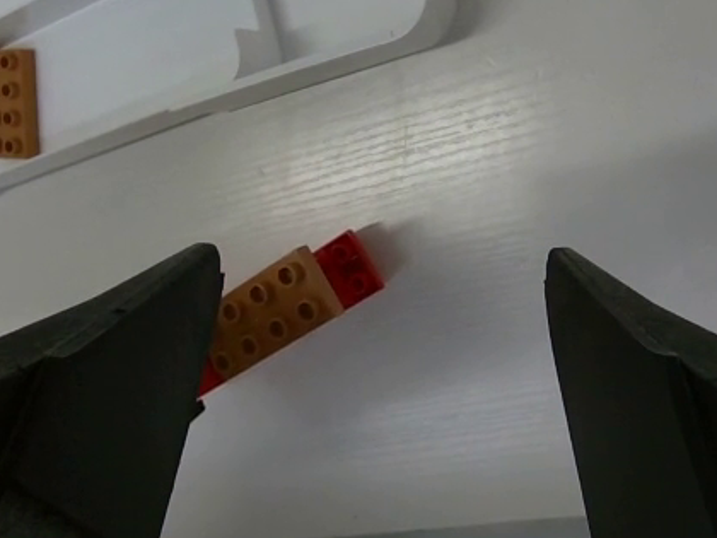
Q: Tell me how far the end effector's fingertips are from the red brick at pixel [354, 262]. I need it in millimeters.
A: About 156 millimeters.
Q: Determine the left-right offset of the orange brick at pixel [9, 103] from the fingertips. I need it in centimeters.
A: Left 22.6 centimeters.
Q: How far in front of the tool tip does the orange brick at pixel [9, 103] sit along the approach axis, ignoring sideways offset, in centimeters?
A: About 19.8 centimeters.
